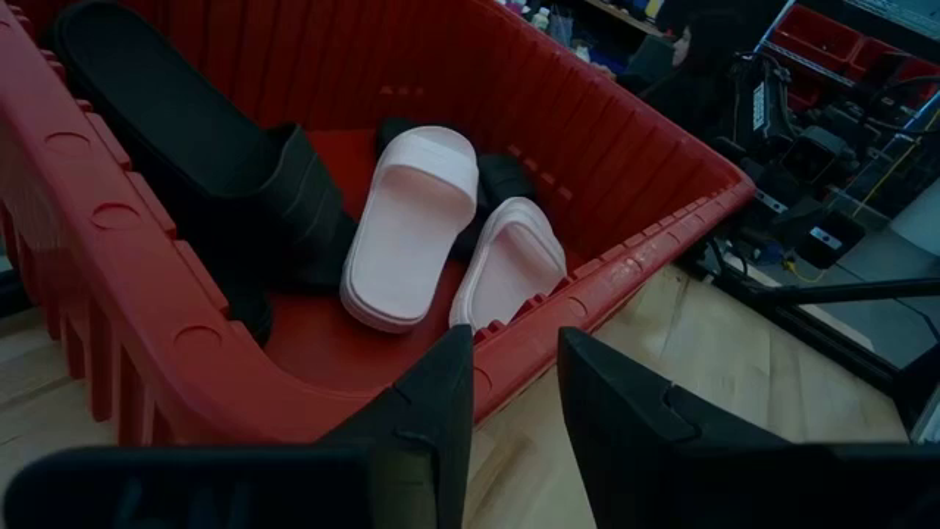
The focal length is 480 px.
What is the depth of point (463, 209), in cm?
45.4
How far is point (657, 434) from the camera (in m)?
0.060
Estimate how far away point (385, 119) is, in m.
0.656
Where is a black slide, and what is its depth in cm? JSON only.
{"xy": [240, 181], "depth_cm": 34.2}
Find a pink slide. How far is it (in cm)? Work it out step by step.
Position in the image: (419, 212)
Edge pixels: (364, 213), (452, 242)
Size in the image = sqrt((452 - 364)^2 + (242 - 213)^2) = 93 px
True size ≈ 8.5 cm
Distance = focal length * true size / size in the image = 480 * 8.5 / 93 = 43.9 cm
